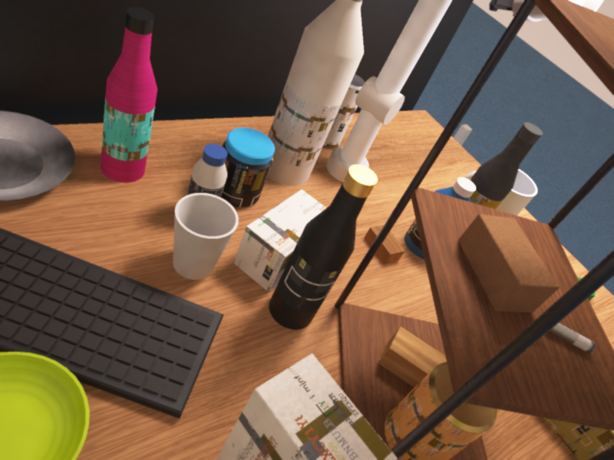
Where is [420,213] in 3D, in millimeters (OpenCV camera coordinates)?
(113, -16, 502)

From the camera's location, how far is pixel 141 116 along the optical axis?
0.636 meters

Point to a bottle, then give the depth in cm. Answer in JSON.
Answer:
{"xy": [130, 103], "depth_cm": 61.6}

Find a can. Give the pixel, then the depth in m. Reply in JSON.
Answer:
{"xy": [447, 432], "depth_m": 0.478}

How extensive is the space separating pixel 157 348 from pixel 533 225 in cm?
42.8

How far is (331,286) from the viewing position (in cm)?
58.3

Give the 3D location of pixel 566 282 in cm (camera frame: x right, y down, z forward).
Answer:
(25.8, 5.2, 50.3)

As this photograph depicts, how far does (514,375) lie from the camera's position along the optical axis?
0.393m

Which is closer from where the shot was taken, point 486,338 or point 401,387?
point 486,338

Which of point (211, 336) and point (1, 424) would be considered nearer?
point (1, 424)

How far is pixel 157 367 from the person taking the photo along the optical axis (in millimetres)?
516

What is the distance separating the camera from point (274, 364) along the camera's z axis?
1.914 ft

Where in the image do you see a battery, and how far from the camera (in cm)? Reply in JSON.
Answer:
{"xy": [573, 338], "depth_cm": 43.4}

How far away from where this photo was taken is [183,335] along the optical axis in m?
0.551

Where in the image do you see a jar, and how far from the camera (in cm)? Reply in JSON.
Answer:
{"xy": [246, 165], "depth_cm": 69.0}

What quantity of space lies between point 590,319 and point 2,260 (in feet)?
1.967

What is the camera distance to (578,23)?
1.156ft

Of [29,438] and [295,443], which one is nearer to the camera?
[295,443]

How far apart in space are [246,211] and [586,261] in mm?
2326

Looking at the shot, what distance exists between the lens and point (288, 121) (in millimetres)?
748

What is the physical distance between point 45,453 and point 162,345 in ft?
0.466
